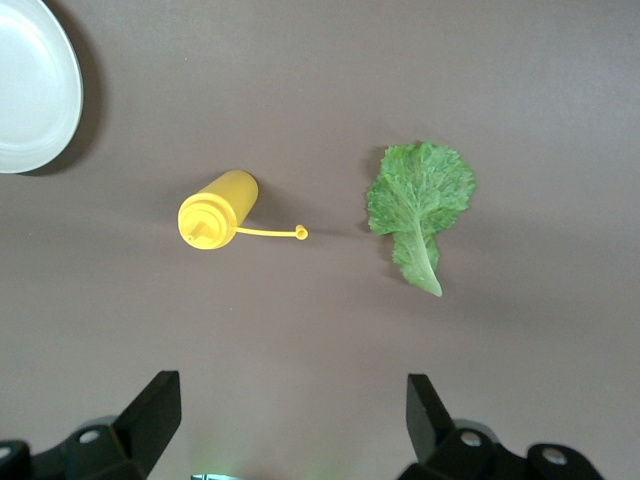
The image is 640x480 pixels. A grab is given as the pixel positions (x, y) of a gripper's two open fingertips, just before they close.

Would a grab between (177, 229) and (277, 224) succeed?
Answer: Yes

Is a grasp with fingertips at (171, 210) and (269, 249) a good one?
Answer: Yes

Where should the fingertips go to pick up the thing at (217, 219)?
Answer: [[171, 227], [277, 217]]

